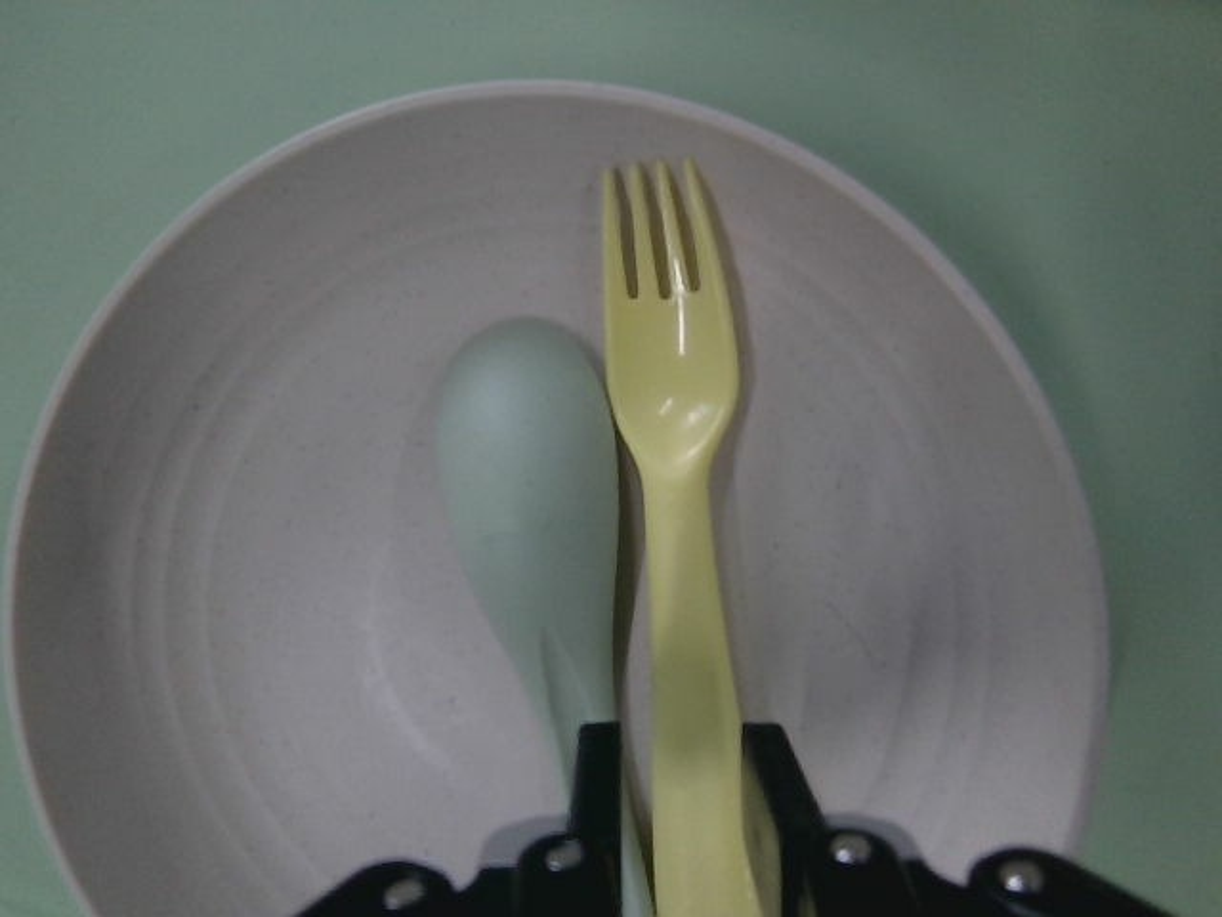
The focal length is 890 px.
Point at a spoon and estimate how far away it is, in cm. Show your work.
Position in the image: (524, 419)
Edges: (518, 319), (543, 718)
Size in pixels = √((543 - 518)² + (718 - 319)²) = 400 px
True size ≈ 7.8 cm
Depth = focal length · true size / size in pixels = 890 · 7.8 / 400 = 17.4 cm
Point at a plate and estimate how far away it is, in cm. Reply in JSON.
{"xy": [264, 686], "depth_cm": 18.4}
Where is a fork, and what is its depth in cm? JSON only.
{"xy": [673, 352], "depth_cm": 16.6}
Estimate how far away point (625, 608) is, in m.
0.177
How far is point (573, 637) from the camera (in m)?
0.168
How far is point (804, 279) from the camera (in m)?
0.162
